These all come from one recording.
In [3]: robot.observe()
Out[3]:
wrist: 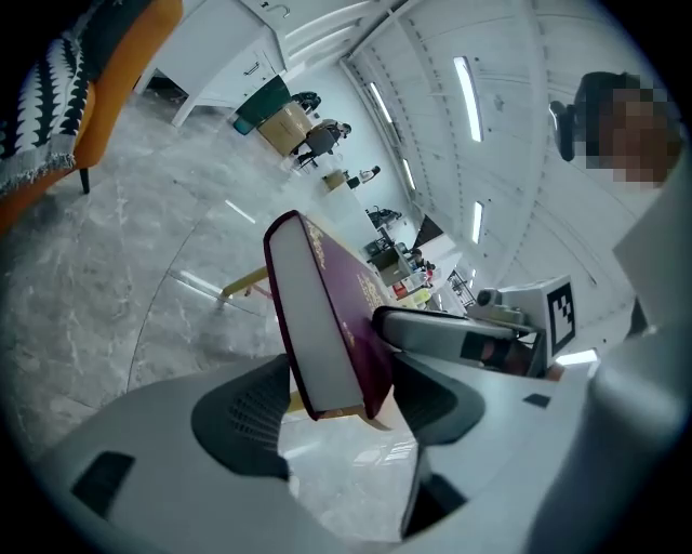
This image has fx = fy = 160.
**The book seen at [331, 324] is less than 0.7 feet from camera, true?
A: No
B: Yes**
B

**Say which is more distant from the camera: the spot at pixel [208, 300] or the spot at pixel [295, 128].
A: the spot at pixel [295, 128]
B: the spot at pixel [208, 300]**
A

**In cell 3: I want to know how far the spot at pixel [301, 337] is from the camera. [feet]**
0.3 feet

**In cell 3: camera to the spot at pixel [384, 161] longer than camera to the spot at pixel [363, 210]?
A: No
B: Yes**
B

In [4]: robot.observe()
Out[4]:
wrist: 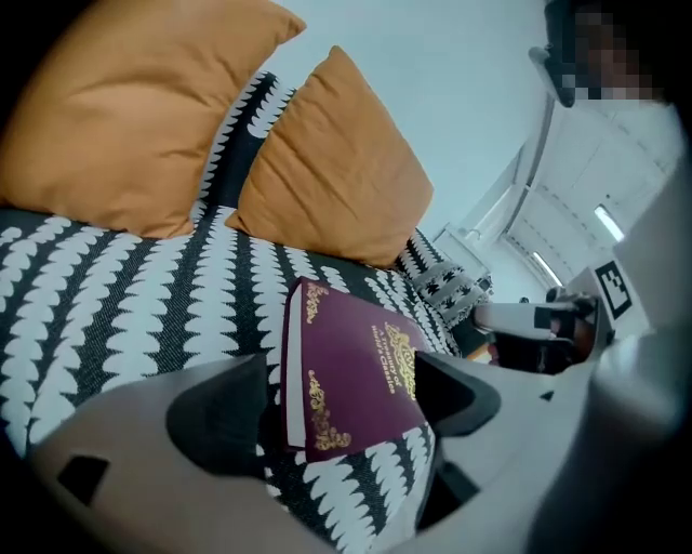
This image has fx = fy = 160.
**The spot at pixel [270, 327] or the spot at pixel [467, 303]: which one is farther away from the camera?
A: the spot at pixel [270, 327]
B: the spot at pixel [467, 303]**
B

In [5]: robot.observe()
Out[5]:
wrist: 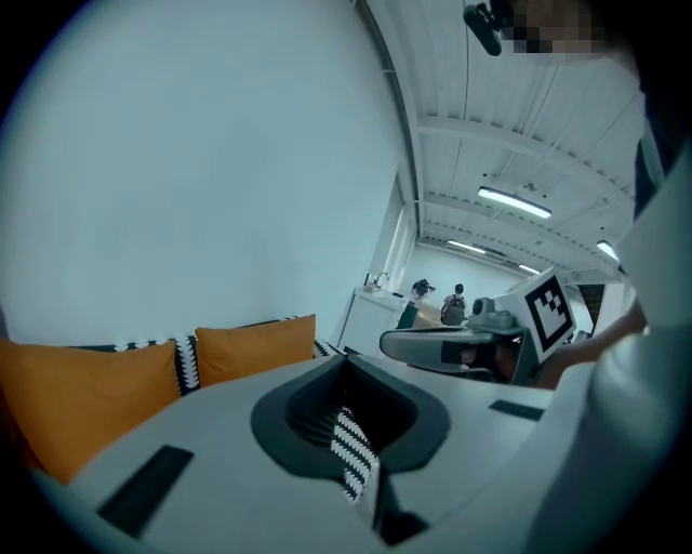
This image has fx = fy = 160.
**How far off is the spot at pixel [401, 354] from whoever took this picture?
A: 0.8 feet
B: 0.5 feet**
B

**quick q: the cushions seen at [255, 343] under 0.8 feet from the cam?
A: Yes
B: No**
B

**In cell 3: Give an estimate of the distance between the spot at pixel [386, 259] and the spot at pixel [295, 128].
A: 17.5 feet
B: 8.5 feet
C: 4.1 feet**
B

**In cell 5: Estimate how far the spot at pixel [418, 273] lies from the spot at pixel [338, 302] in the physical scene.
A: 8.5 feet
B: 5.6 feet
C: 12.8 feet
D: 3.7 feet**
C

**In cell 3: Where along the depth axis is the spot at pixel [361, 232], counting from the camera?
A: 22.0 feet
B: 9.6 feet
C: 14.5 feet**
B

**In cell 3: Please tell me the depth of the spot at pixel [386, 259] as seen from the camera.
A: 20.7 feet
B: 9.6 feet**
B

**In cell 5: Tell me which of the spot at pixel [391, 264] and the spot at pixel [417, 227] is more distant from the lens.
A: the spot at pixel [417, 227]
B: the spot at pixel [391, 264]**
A

